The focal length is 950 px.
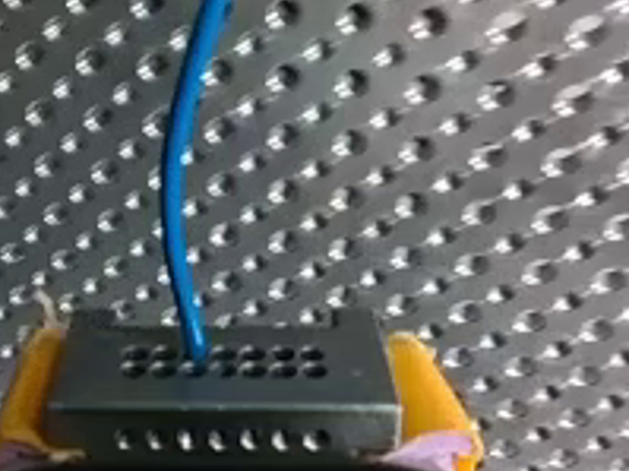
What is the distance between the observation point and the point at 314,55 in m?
0.274

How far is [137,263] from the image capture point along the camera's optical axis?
331 mm

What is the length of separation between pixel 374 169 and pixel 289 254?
44 mm

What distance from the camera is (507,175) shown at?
289 millimetres

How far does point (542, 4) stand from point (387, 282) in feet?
0.340

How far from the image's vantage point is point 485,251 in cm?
30.5

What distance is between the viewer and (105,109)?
0.973 ft

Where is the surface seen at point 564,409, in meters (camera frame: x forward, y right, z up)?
(0.338, 0.085, -0.059)

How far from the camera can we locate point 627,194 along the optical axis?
0.940 feet

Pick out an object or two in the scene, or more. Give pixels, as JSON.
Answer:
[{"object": "dark grey connector", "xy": [222, 390]}, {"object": "blue cable", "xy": [188, 93]}]

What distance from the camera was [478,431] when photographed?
1.153 ft

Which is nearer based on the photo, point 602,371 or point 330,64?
point 330,64

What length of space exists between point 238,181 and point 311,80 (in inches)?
1.74

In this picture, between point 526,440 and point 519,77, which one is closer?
point 519,77

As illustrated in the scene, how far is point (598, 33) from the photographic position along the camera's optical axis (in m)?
0.260

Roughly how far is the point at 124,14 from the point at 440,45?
0.301ft

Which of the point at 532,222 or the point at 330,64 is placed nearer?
the point at 330,64

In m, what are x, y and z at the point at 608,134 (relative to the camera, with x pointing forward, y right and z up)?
(0.276, 0.081, 0.028)
